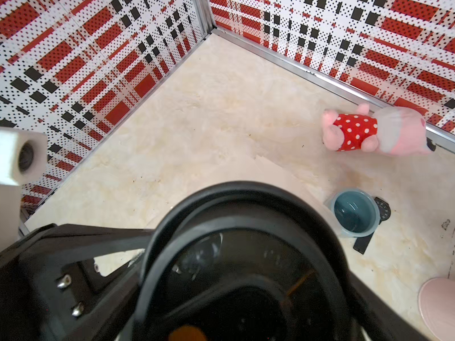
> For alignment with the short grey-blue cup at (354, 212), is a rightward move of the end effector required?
Yes
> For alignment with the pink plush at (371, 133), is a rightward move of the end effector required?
Yes
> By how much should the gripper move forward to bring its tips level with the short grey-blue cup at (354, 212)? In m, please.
That'd be 0.236 m.
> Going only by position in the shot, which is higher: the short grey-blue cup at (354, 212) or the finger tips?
In the shot, the short grey-blue cup at (354, 212) appears higher than the finger tips.
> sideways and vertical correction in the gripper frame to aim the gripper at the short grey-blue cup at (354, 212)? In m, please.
It's 0.222 m to the right and 0.152 m down.
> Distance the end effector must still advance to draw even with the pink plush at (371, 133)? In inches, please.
11.9 in ahead.
